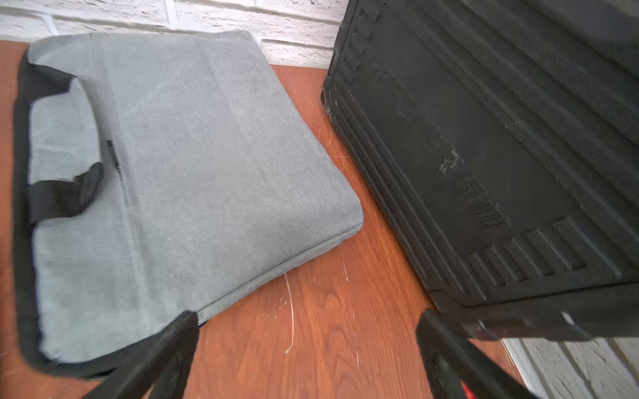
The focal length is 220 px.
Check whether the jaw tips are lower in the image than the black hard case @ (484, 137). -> yes
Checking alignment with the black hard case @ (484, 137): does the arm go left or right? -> right
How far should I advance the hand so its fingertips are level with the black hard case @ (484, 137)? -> approx. 111 millimetres
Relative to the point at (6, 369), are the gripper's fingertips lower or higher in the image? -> higher
